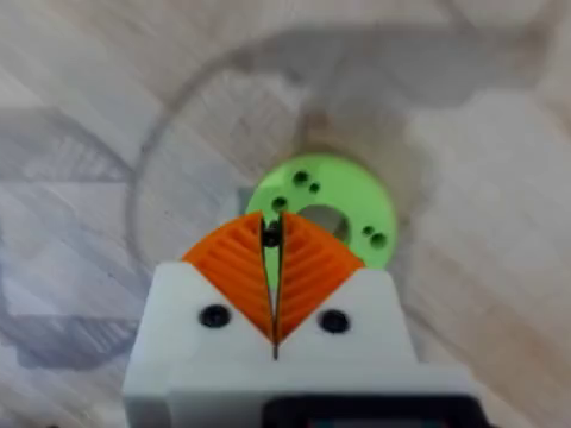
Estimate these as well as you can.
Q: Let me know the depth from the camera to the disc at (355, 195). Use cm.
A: approx. 24.5 centimetres
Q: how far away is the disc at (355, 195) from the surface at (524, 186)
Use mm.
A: approx. 103 millimetres
